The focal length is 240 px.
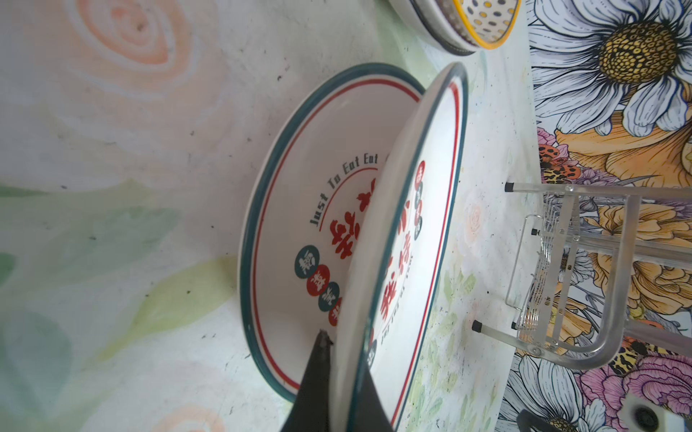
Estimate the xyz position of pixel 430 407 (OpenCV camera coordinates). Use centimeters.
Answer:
(12.2, 24.5, 31.8)

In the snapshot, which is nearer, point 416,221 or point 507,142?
point 416,221

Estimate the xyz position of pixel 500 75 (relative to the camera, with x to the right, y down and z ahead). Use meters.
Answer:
(0.231, -0.176, 0.345)

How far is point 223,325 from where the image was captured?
12.3 cm

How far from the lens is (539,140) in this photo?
570 mm

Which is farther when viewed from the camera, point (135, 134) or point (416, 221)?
point (416, 221)

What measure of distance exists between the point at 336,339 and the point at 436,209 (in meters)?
0.163

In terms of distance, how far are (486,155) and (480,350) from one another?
13.02 inches

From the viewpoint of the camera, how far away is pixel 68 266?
85 millimetres

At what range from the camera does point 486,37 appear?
0.172m

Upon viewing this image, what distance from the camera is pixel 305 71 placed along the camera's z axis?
136mm

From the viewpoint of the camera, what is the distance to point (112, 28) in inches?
3.34

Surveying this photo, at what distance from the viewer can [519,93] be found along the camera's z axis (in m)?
0.418

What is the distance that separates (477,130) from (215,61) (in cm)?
31.3

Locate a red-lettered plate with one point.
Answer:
(318, 149)

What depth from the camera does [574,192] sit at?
357 millimetres

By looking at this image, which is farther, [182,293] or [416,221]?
[416,221]

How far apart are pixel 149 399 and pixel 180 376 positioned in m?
0.012
